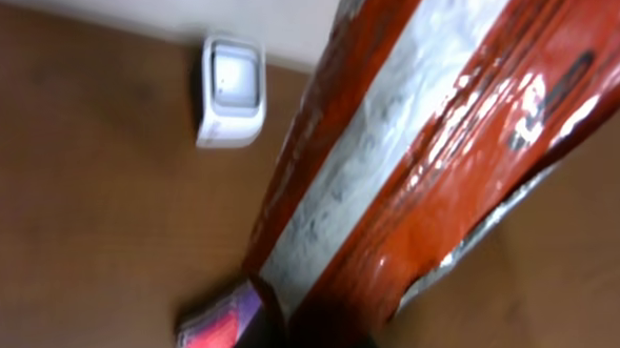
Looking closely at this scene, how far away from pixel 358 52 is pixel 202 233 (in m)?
0.423

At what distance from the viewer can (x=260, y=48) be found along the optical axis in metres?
0.570

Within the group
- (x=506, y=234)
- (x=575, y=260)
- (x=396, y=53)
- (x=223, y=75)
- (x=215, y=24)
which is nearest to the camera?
(x=396, y=53)

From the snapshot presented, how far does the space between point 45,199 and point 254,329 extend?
397 millimetres

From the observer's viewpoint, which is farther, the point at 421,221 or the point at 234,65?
the point at 234,65

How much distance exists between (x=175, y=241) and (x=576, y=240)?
2.891 ft

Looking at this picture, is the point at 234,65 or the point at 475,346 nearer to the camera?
the point at 234,65

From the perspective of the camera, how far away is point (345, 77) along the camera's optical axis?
64 millimetres

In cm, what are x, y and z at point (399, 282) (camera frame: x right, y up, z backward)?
(1.8, -2.1, -6.7)

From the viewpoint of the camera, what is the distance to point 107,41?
1.446 feet

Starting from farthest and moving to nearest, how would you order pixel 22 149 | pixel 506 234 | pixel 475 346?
pixel 506 234 → pixel 475 346 → pixel 22 149

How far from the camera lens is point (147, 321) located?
381mm

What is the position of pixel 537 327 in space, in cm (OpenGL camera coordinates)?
(56.3, -38.0, -84.2)

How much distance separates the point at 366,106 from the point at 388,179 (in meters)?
0.014

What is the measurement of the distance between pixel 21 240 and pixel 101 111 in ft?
0.548

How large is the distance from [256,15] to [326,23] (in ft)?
0.369

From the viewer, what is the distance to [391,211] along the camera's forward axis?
63 mm

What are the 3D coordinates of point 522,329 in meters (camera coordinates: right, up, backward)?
(0.529, -0.388, -0.846)

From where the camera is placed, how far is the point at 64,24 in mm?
415

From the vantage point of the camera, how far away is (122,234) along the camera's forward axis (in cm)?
39.0

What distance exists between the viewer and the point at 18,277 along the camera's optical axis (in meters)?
0.326

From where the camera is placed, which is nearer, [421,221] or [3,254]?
[421,221]

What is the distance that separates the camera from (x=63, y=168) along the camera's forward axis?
0.373 metres
